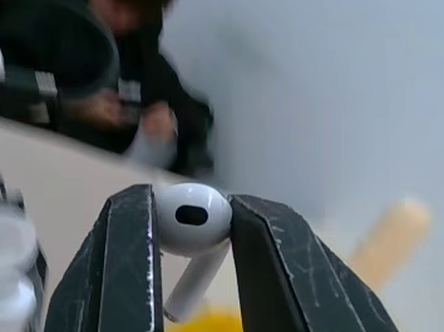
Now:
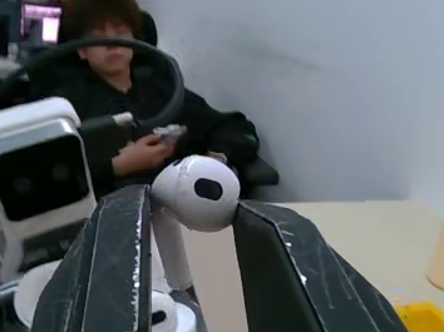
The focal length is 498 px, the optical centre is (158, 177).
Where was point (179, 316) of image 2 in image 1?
hidden
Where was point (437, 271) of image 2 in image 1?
hidden
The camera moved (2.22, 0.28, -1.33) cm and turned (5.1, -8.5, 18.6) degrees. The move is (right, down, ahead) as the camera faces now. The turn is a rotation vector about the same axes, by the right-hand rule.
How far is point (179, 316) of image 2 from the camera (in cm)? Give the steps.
In image 1: hidden, so can't triangulate
Depth by eye ≈ 15.1 cm
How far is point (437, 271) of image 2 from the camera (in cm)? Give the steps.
In image 1: hidden, so can't triangulate
Depth by eye ≈ 60.9 cm
